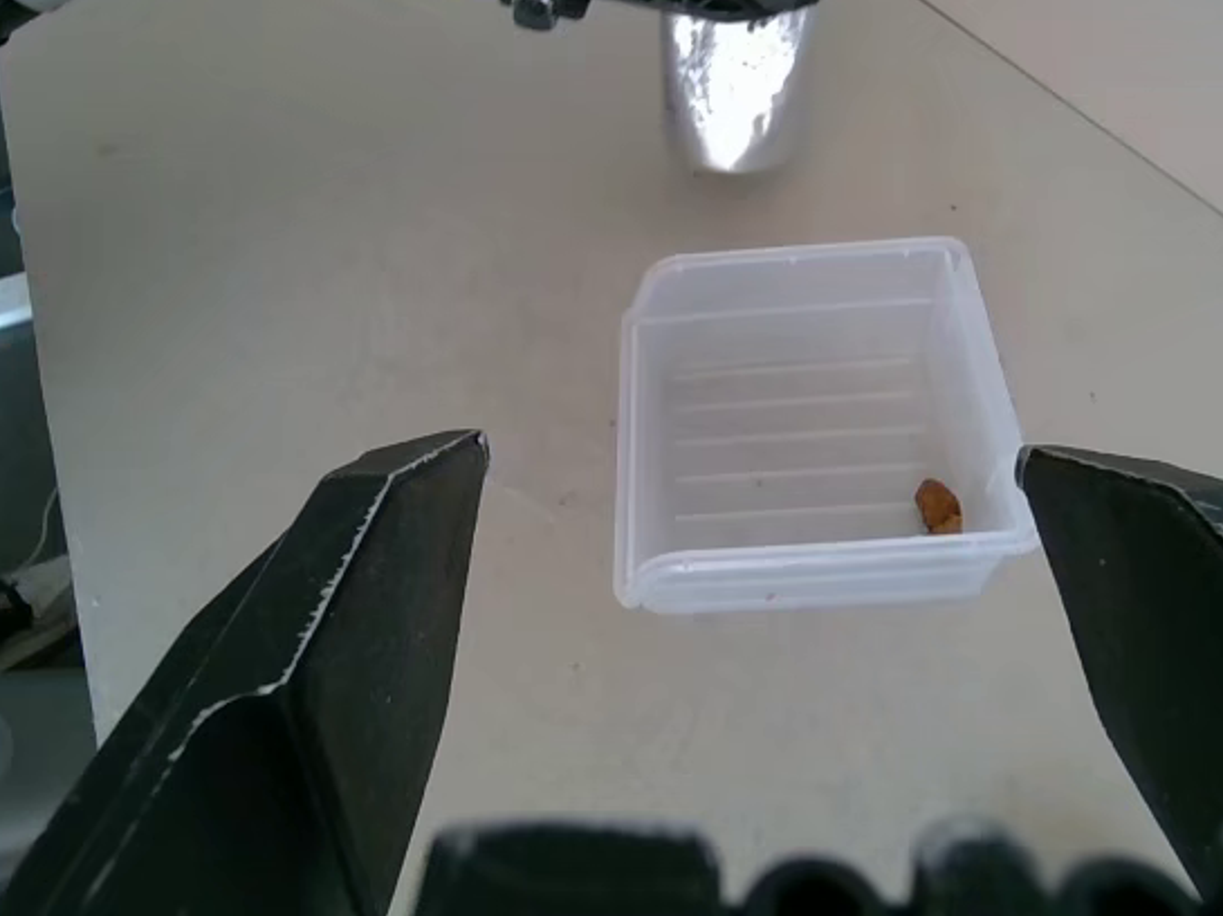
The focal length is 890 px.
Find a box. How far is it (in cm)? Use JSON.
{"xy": [716, 515], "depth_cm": 26.2}
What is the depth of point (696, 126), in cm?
30.1
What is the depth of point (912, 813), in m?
0.21
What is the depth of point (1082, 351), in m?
0.29
